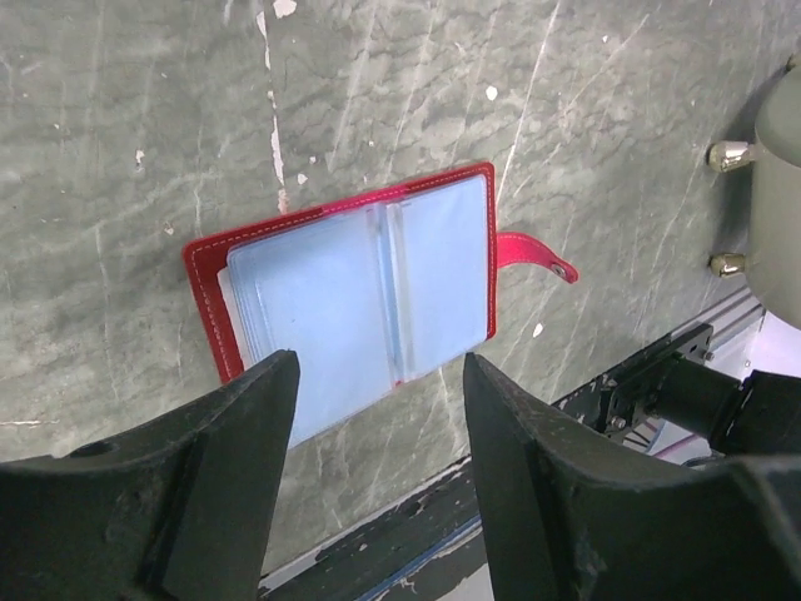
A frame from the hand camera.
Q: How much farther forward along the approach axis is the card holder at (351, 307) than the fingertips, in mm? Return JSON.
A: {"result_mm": 56}
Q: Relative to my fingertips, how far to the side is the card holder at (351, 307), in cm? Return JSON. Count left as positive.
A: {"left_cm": 2.3}
